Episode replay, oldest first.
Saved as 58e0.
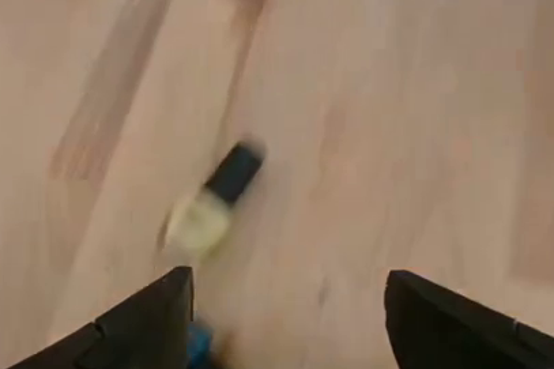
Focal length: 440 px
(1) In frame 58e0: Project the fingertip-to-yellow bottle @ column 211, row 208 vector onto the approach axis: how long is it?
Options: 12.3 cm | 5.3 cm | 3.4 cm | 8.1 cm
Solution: 8.1 cm
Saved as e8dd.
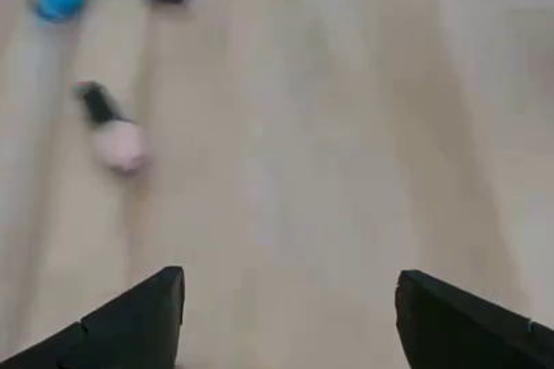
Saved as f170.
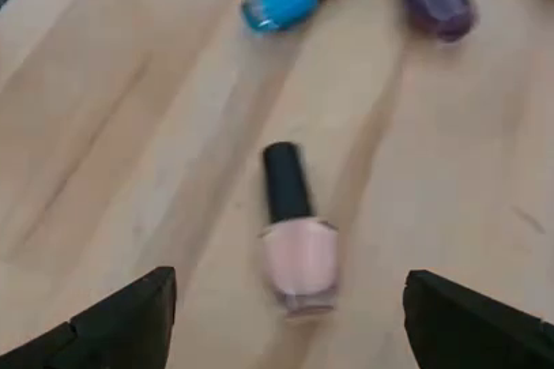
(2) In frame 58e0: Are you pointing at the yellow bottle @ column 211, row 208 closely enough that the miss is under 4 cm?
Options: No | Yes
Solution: Yes
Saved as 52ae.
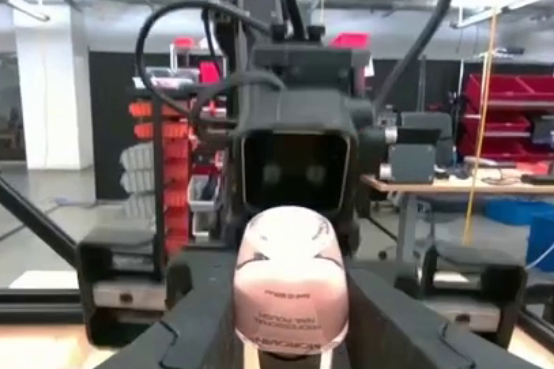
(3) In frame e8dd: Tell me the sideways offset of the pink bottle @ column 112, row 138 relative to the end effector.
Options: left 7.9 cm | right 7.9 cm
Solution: left 7.9 cm
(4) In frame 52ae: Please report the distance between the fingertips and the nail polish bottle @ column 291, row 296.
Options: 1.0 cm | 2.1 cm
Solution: 2.1 cm
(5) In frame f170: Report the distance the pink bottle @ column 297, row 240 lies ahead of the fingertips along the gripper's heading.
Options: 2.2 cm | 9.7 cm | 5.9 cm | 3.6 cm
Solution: 3.6 cm
